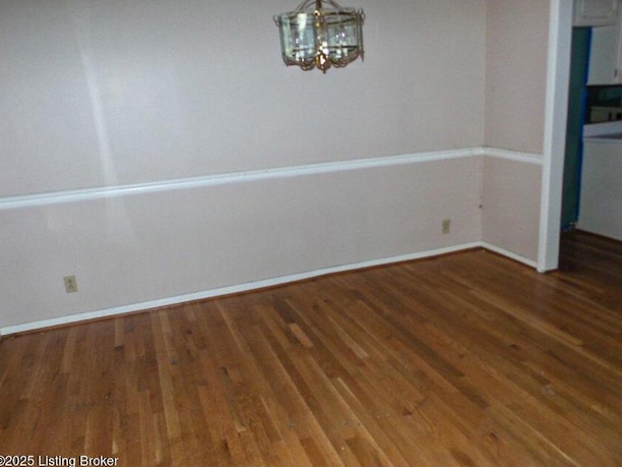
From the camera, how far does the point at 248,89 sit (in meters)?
3.55

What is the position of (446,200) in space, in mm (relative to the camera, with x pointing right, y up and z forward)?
(1150, 275, 4292)

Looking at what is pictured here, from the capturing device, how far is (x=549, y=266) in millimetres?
3785

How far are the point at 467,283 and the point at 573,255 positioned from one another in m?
1.07

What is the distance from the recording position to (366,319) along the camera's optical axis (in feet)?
10.7

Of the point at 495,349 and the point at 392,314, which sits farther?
the point at 392,314

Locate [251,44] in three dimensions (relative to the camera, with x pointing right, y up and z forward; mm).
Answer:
(-407, 1295, 3495)

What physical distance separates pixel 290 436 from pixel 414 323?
1.26 m

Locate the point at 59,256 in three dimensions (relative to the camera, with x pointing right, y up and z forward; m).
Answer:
(-1.67, -0.16, 3.38)

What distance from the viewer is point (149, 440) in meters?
2.25

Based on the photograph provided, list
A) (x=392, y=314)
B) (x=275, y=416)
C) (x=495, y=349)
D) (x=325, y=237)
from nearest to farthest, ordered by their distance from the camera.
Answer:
(x=275, y=416), (x=495, y=349), (x=392, y=314), (x=325, y=237)

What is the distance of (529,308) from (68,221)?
3.05 m

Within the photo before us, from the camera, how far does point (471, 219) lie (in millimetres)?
4402

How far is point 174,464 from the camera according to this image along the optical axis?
2.08 meters

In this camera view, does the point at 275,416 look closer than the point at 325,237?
Yes

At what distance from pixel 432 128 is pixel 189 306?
7.70ft

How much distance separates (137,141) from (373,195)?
181 centimetres

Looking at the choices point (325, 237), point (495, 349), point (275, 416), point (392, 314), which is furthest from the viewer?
point (325, 237)

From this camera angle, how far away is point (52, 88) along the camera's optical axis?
3161 millimetres

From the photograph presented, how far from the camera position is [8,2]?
2.99 meters

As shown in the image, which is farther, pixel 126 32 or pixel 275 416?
pixel 126 32

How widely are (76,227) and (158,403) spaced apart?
148 cm

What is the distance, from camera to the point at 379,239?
4.16 metres
